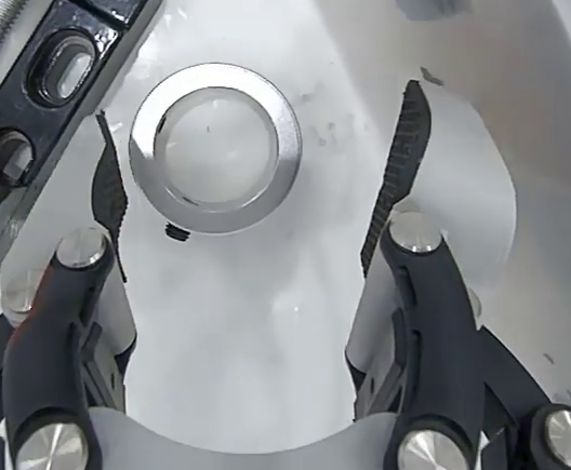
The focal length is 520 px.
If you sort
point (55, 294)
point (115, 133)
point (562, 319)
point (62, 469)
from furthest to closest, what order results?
point (115, 133), point (562, 319), point (55, 294), point (62, 469)

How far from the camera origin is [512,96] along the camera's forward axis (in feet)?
0.334

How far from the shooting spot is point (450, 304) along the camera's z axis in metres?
0.084

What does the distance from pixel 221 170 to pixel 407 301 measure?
0.314ft

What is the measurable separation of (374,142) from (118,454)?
0.124 metres

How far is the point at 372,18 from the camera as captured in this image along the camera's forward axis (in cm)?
13.9

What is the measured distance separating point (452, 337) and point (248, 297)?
103 mm

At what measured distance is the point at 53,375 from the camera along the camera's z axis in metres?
0.074

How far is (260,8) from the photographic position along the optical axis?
6.14 inches

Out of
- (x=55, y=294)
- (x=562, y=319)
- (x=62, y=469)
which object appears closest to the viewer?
(x=62, y=469)

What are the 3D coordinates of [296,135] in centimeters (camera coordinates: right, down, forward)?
(0.1, -3.0, 16.5)

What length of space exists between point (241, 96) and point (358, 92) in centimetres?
3.8

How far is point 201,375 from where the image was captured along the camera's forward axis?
0.587ft

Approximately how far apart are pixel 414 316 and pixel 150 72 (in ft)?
0.375

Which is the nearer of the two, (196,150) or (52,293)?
(52,293)

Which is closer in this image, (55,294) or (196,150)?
(55,294)

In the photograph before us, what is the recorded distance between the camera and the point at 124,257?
167 mm

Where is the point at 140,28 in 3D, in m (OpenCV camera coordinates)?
(-0.045, -0.059, 0.144)

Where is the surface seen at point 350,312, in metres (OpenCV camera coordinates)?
(0.019, 0.025, 0.181)

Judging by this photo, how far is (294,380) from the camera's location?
18.3 centimetres

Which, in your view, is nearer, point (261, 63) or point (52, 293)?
point (52, 293)

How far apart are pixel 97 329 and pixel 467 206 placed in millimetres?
65

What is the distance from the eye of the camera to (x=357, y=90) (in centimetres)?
16.5
